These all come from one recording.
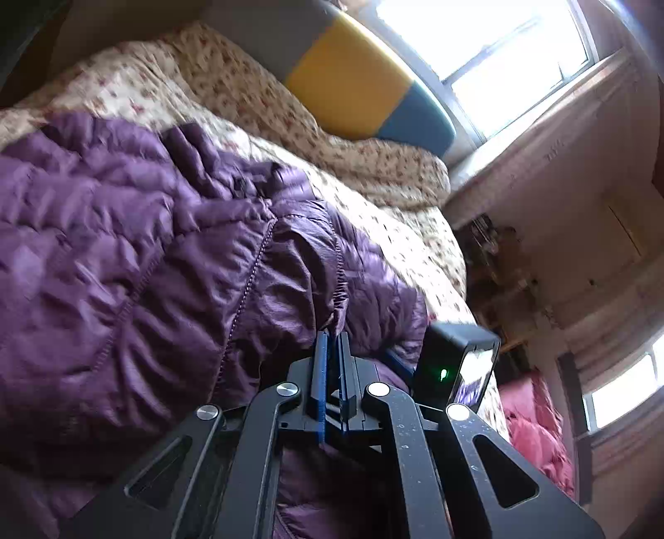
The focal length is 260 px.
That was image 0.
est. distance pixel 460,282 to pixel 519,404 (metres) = 0.841
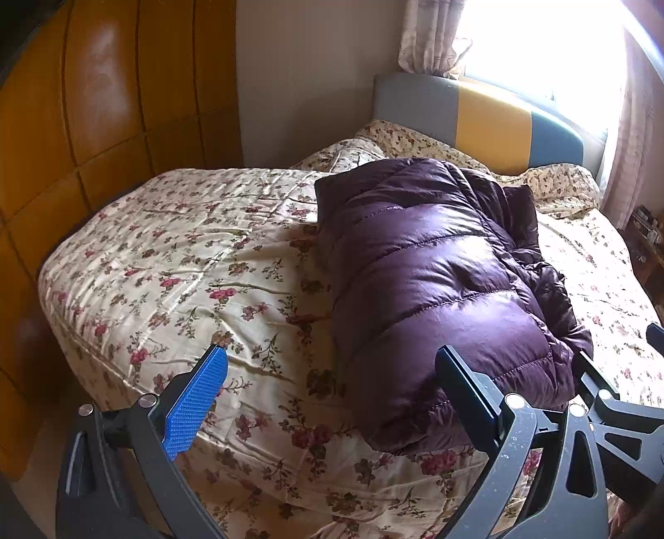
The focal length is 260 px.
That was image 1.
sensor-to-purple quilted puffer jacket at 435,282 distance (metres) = 0.152
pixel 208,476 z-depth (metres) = 0.143
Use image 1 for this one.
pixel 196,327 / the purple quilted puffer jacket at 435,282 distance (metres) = 0.228
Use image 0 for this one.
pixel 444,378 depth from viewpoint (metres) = 0.145
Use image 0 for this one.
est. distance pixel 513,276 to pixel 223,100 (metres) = 2.045
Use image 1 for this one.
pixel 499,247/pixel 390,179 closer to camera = pixel 499,247
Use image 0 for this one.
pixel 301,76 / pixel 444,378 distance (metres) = 0.835
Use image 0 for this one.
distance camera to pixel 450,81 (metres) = 0.899
